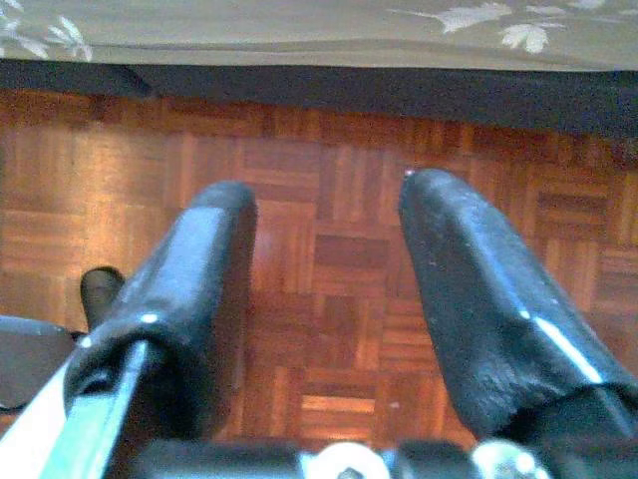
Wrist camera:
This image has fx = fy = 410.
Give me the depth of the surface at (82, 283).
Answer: 656 mm.
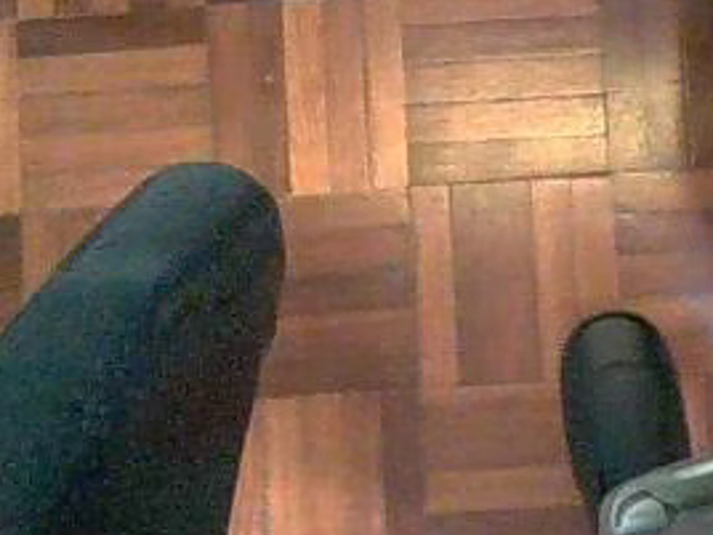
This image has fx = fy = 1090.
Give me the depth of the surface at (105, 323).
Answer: 76 mm.
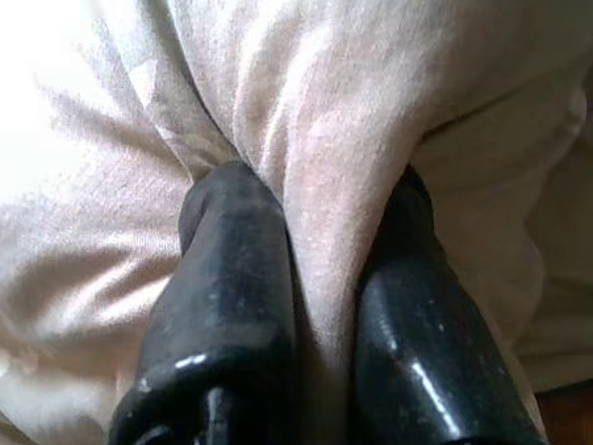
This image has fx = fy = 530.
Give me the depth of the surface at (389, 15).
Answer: 61 mm.
